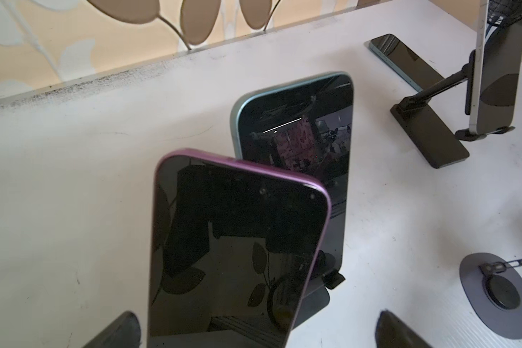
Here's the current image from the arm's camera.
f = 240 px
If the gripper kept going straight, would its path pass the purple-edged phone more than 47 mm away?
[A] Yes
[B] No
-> B
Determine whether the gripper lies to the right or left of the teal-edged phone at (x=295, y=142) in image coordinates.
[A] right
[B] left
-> B
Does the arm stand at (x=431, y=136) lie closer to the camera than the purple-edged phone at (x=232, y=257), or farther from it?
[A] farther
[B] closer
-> A
